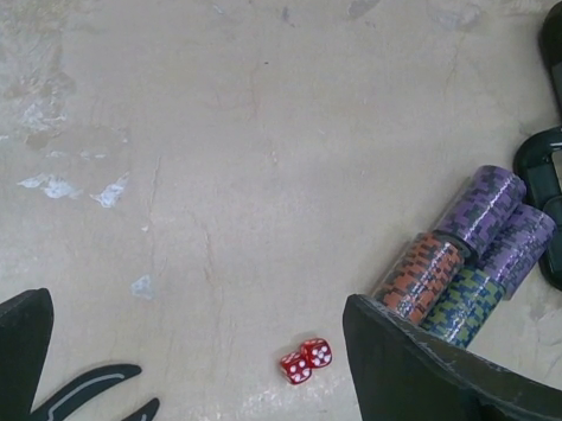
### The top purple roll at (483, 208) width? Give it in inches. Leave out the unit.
1.5

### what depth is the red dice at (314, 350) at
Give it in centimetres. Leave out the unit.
37.4

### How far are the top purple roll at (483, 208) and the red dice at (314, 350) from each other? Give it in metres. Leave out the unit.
0.165

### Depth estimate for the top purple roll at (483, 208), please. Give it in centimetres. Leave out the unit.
38.0

